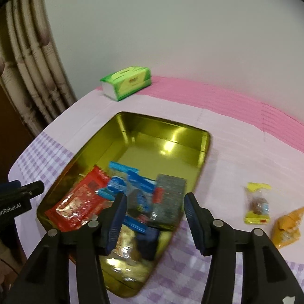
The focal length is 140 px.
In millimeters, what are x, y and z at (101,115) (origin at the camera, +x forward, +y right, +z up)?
(351, -131, 96)

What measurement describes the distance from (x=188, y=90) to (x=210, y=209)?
12.99 inches

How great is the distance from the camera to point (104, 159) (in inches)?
9.77

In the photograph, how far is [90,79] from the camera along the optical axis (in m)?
0.688

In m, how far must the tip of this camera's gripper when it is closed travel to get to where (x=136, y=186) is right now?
0.037

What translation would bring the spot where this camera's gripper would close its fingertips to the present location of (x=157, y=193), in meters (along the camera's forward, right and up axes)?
(0.026, 0.002, -0.003)

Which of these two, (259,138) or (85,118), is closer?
(259,138)

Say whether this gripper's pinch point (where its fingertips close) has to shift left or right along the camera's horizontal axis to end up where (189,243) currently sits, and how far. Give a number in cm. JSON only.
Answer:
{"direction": "right", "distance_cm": 4.1}

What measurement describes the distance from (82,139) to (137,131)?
0.435ft

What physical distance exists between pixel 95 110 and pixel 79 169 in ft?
0.724

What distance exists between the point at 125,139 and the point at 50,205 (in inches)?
7.07

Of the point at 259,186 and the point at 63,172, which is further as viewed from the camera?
the point at 63,172

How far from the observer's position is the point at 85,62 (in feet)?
1.980

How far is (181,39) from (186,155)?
36.2 centimetres

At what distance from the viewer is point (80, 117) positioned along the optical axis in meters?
0.365

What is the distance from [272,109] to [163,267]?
1.475ft

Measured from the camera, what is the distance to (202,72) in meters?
0.377

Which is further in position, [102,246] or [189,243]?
[189,243]

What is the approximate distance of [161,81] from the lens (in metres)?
0.439

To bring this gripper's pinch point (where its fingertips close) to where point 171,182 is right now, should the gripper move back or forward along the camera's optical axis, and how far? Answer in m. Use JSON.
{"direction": "forward", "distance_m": 0.036}

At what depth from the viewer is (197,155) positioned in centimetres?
23.0

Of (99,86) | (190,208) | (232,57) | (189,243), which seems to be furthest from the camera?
(99,86)

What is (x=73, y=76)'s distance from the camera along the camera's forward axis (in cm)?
75.2

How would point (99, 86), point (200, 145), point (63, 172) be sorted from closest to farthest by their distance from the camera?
1. point (63, 172)
2. point (200, 145)
3. point (99, 86)

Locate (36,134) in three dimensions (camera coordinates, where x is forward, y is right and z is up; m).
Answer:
(0.753, -0.792, 0.130)

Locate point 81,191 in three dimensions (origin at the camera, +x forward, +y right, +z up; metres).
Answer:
(0.176, -0.098, -0.053)

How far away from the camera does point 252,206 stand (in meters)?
0.153
